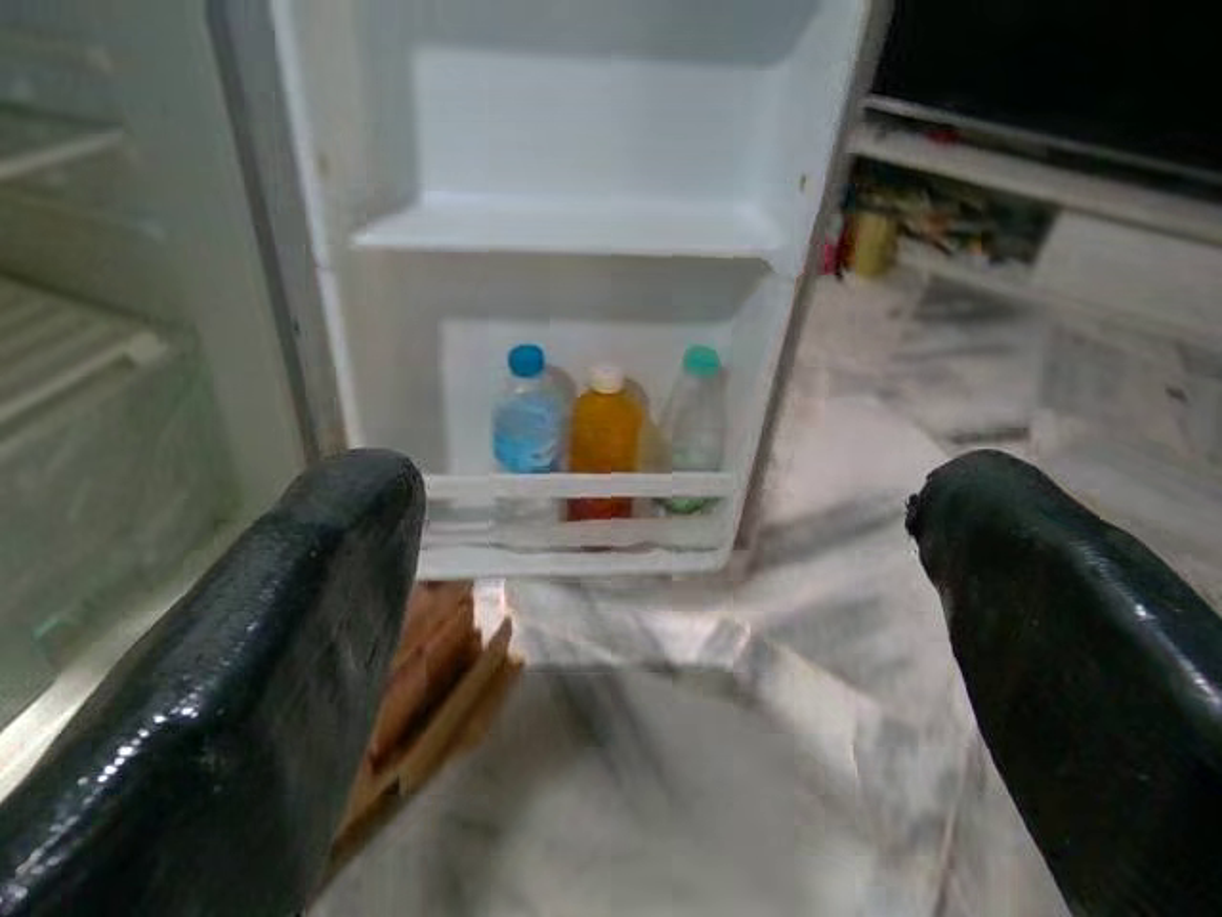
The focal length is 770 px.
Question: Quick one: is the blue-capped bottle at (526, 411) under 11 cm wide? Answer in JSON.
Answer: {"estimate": true}

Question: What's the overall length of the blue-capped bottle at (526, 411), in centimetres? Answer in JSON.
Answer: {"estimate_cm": 11.4}

